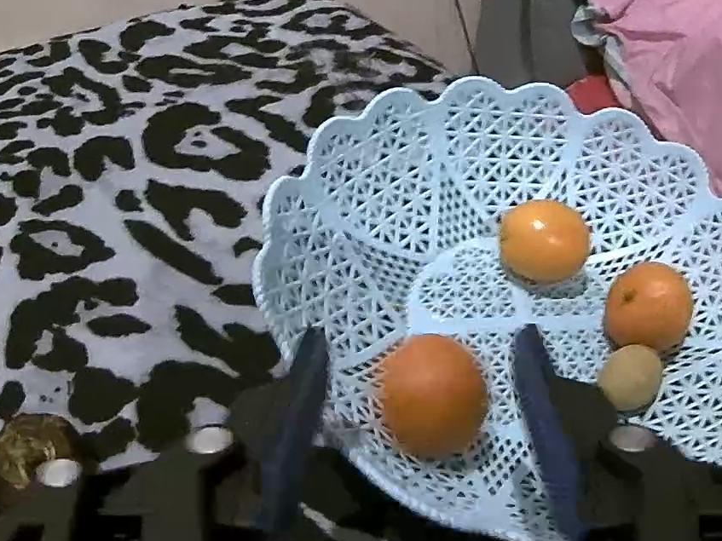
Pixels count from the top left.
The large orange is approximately 3.3 centimeters in width.
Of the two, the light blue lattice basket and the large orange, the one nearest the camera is the large orange.
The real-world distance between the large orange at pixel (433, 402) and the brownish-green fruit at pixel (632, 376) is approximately 9.1 centimeters.
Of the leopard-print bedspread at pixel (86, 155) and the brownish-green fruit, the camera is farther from the leopard-print bedspread.
